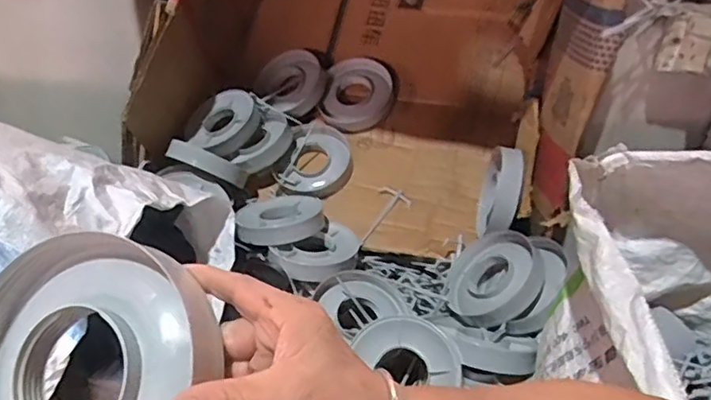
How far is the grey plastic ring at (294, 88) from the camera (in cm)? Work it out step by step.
Opposite edges: (268, 104), (316, 56)
Real size: about 14.3 cm
Size in pixels = sqrt((316 - 268)^2 + (104 - 56)^2) = 68 px
Focal length: about 590 px
Depth = focal length * real size / size in pixels = 590 * 14.3 / 68 = 124.1 cm
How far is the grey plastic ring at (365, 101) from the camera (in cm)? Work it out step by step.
Opposite edges: (357, 57), (357, 133)
Real size: about 15.5 cm
Size in pixels = 133 - 57 = 76 px
Depth = focal length * real size / size in pixels = 590 * 15.5 / 76 = 120.3 cm
